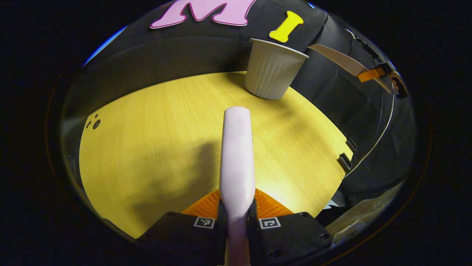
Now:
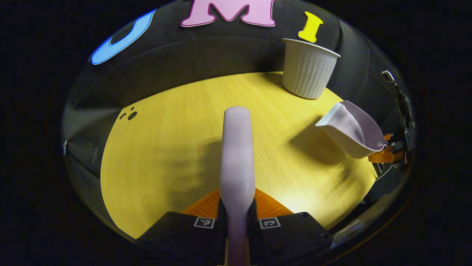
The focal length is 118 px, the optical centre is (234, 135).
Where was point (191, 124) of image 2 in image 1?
[151, 133]
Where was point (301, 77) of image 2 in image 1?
[264, 78]
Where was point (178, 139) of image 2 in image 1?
[139, 150]
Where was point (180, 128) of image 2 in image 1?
[140, 138]
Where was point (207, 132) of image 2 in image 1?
[166, 141]
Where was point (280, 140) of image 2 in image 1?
hidden
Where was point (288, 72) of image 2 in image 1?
[251, 73]
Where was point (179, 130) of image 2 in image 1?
[140, 139]
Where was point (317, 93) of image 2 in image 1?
[279, 94]
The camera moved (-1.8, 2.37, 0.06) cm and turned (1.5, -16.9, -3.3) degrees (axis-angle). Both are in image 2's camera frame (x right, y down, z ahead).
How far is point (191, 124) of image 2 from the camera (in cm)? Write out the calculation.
Same point in image 1: (151, 133)
Lens distortion: too large to triangulate
Depth by eye: about 29.9 cm
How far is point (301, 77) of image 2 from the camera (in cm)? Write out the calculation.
Same point in image 1: (264, 78)
Lens distortion: too large to triangulate
Depth by eye: about 31.6 cm
